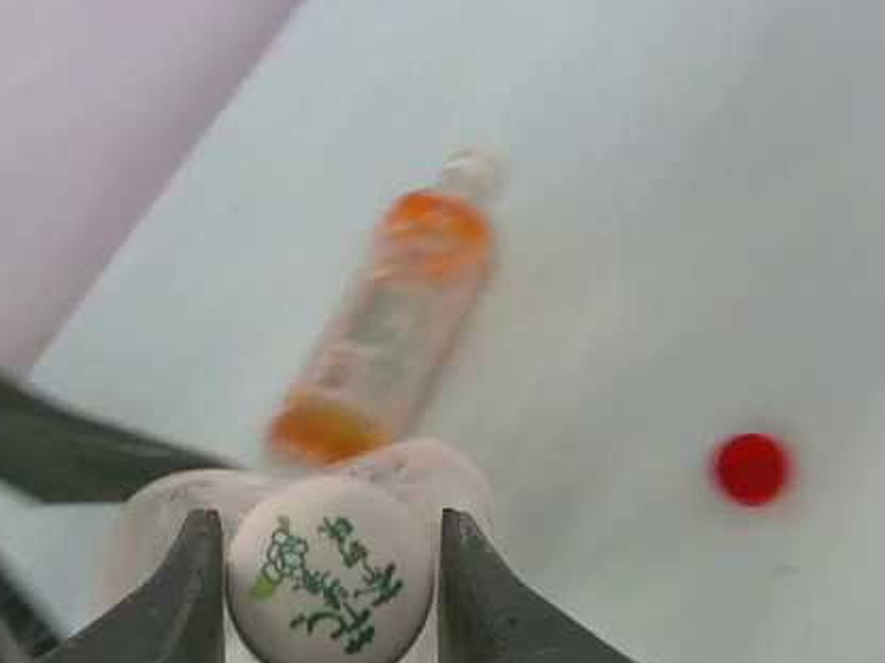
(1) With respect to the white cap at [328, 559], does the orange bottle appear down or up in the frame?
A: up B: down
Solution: A
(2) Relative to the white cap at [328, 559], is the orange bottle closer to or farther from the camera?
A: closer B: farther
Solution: B
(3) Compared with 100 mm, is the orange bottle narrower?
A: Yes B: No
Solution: A
